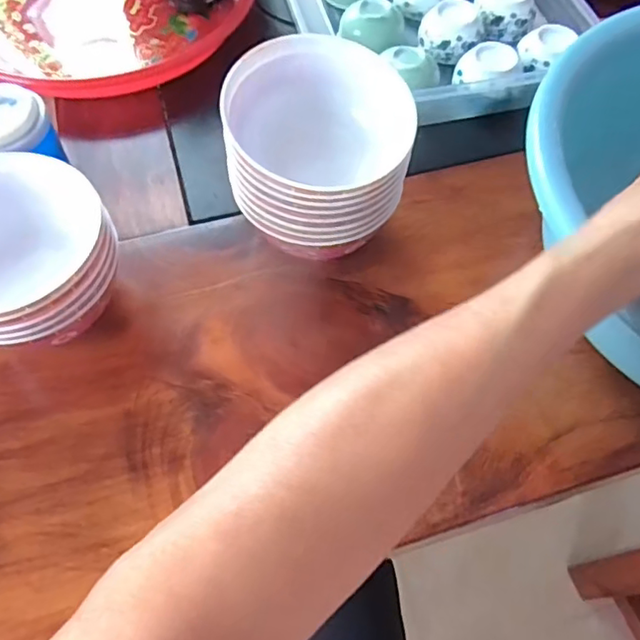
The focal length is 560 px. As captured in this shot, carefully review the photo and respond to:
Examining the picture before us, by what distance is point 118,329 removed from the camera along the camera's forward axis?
38.2 centimetres

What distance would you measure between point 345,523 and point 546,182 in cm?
22.8

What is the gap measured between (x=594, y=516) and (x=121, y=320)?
948 millimetres

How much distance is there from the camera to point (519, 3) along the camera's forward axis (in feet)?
1.704

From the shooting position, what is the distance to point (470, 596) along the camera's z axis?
0.926m

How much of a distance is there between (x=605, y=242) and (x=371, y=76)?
20.5 cm

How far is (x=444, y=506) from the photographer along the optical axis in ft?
1.078

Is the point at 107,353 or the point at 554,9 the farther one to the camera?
the point at 554,9

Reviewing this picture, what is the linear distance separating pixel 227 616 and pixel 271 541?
0.073 ft

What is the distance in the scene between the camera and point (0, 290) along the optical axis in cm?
35.4

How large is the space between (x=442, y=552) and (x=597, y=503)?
30.6 centimetres

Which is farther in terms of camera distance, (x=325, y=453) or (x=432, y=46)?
(x=432, y=46)

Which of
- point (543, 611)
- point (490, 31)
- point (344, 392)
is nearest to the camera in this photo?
point (344, 392)

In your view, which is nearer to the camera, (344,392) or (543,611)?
(344,392)

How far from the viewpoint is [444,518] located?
325mm

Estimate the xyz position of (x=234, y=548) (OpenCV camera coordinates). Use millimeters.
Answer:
(-23, 63, 154)

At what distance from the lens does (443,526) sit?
1.063 feet

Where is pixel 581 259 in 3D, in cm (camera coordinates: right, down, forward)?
(9.4, -2.2, 20.2)

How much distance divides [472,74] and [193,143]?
24.4cm

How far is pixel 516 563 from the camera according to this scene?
933mm

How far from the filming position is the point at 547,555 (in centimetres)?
95.2

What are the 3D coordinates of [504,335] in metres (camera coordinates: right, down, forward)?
(0.062, 0.005, 0.190)

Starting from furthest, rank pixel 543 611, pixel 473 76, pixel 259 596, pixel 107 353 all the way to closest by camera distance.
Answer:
pixel 543 611 → pixel 473 76 → pixel 107 353 → pixel 259 596
